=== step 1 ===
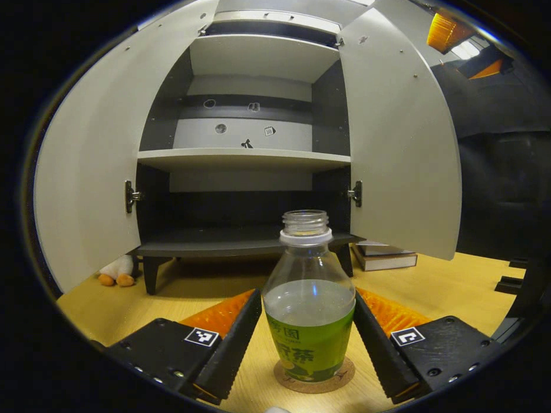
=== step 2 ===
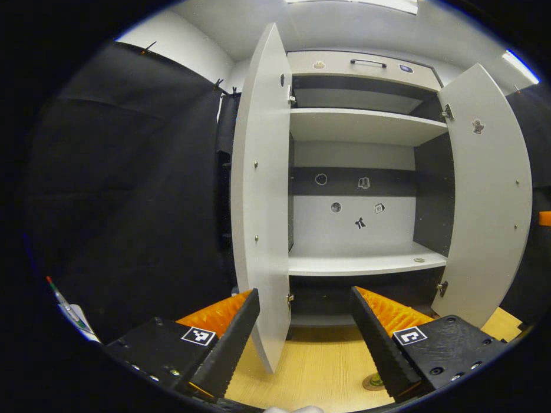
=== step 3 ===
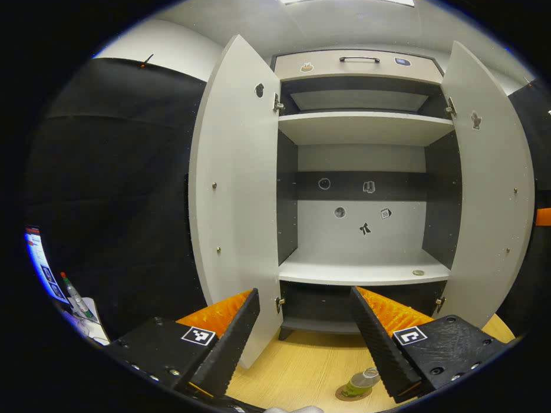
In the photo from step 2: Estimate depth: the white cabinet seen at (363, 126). 45.3 cm
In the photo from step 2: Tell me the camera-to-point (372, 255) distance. 49.0 cm
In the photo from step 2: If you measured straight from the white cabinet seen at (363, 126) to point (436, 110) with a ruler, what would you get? 26.6 cm
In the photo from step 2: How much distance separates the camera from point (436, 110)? 33.9 cm
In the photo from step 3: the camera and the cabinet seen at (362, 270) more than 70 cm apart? no
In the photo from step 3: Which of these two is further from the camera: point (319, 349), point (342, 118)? point (319, 349)
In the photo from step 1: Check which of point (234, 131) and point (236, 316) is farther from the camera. point (234, 131)
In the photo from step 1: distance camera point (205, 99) 53.2 cm
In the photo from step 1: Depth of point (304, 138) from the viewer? 64.0 cm
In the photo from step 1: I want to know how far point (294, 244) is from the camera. 11.1 cm
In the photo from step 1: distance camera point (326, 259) 11.2 cm
